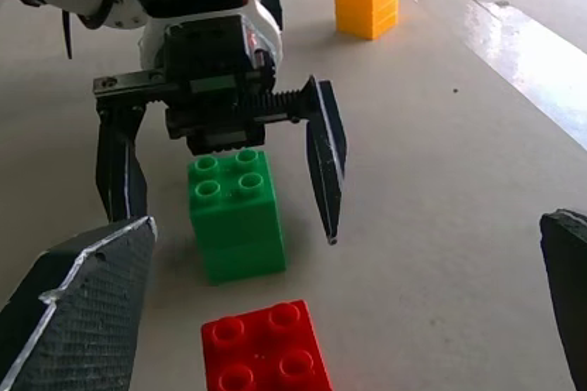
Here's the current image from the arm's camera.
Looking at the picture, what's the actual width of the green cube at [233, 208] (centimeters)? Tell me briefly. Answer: To grasp the green cube at [233, 208], the gripper must open about 3.1 centimeters.
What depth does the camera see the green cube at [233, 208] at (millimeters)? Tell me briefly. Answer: From the viewpoint of this photo, the green cube at [233, 208] is 199 millimeters away.
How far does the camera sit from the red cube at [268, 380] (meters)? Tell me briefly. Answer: The red cube at [268, 380] is at a depth of 0.142 meters.
